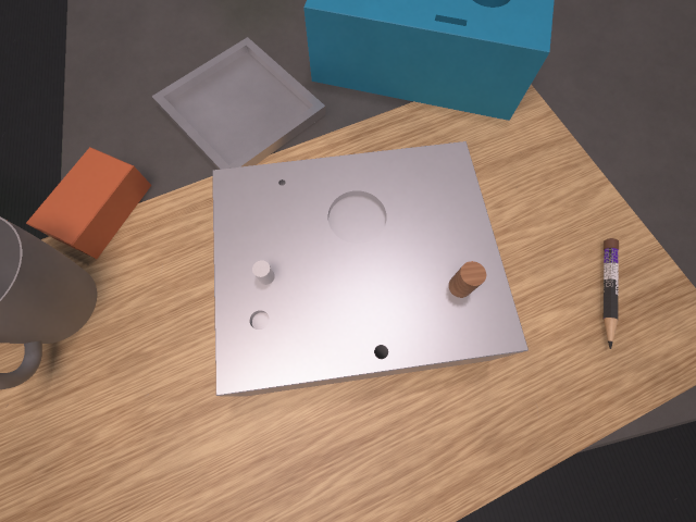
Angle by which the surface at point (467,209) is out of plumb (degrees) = 90
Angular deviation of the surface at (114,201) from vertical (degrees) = 1
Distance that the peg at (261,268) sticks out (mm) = 16
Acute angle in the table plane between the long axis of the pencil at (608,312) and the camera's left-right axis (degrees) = 76
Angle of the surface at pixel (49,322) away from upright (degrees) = 5
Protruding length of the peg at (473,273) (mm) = 26
